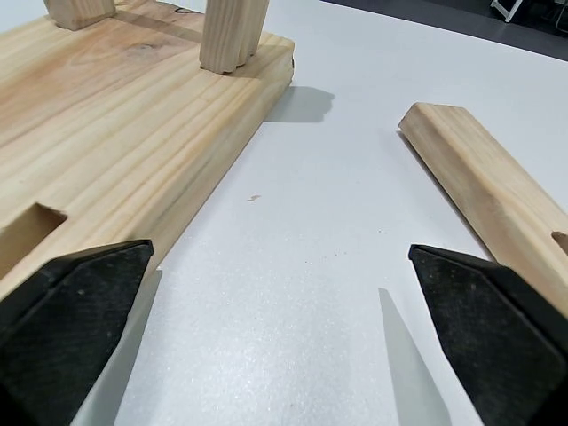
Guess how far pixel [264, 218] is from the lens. Approximately 132mm.
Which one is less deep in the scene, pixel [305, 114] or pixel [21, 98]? Pixel [21, 98].
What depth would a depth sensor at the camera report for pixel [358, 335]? Approximately 104mm.
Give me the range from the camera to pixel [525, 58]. Approximately 313mm.
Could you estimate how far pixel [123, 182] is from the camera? Approximately 107mm.
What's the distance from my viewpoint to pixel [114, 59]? Approximately 159mm.
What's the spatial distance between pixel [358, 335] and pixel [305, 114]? Approximately 149mm.
